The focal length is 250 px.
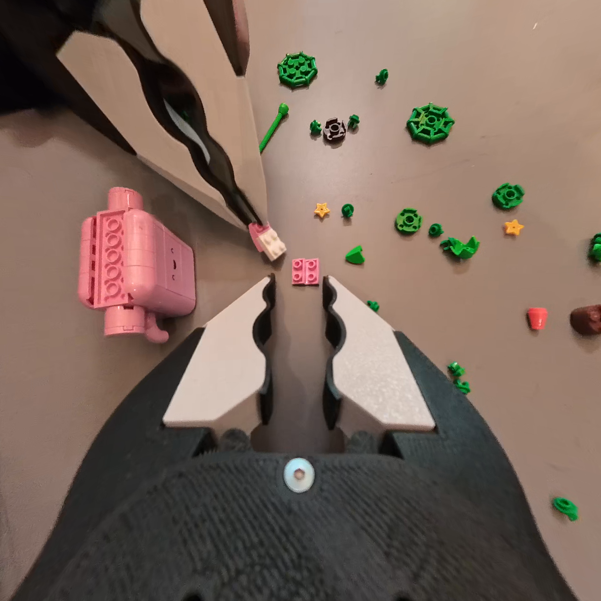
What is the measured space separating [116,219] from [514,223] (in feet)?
0.722

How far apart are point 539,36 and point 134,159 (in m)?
0.304

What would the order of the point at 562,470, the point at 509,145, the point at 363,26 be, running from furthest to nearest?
the point at 363,26, the point at 509,145, the point at 562,470

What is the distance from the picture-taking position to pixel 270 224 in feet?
0.549

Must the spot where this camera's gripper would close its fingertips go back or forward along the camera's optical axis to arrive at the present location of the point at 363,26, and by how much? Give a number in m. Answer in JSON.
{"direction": "forward", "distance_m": 0.040}

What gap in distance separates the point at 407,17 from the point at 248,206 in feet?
0.673

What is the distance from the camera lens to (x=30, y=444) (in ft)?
0.490

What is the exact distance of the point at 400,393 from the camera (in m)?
0.070

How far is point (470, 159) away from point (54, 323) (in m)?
0.292

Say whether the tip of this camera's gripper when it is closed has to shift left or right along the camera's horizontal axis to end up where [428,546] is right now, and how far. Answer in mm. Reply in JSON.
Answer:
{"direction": "right", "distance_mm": 21}

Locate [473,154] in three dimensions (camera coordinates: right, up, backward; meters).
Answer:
(0.114, 0.096, -0.166)

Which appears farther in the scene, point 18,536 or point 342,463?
point 18,536

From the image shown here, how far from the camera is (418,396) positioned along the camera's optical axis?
6.9 centimetres

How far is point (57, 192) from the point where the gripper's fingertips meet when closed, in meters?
0.190

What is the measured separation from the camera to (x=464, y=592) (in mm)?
37

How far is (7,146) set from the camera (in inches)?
7.64

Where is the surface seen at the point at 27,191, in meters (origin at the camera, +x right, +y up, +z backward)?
(-0.200, 0.080, -0.185)

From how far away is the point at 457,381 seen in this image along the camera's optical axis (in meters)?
0.138

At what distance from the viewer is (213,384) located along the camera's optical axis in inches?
2.85

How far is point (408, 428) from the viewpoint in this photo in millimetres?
63

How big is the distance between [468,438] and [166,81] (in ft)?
0.703

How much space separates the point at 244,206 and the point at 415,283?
112mm

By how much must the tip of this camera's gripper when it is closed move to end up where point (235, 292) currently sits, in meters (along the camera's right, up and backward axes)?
(-0.041, -0.009, -0.007)

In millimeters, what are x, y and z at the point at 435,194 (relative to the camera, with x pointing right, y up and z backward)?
(87, 68, -163)

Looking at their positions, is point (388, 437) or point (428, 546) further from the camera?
point (388, 437)

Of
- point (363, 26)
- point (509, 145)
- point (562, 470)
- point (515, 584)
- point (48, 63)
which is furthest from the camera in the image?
point (363, 26)

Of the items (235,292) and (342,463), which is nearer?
(342,463)
